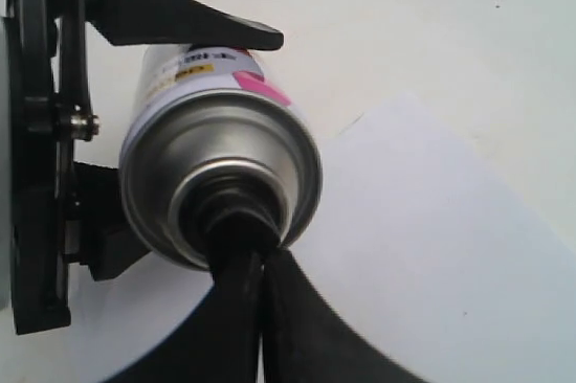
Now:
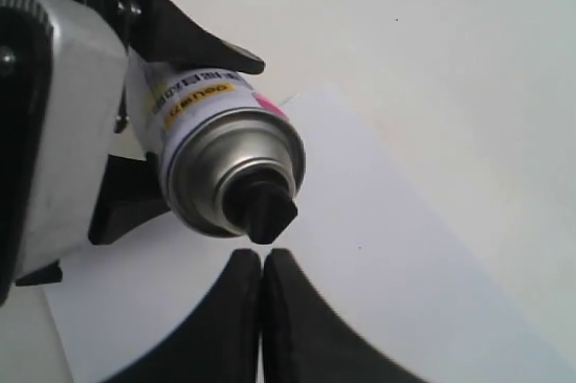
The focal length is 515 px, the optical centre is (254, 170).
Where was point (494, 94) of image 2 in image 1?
out of view
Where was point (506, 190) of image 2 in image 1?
out of view
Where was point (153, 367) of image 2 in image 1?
on the gripper
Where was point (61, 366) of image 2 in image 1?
out of view
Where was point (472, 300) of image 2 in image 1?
out of view
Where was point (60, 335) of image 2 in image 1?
out of view
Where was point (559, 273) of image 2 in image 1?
out of view
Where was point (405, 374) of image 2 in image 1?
on the gripper
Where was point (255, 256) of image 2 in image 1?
on the gripper
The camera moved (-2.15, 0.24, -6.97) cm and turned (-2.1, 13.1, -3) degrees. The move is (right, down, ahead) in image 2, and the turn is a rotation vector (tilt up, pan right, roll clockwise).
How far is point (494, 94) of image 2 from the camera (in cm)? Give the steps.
Same point in image 1: out of view, so can't triangulate
Estimated depth ≈ 35.8 cm
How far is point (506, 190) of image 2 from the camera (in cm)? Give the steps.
Same point in image 1: out of view, so can't triangulate
Estimated depth ≈ 31.7 cm
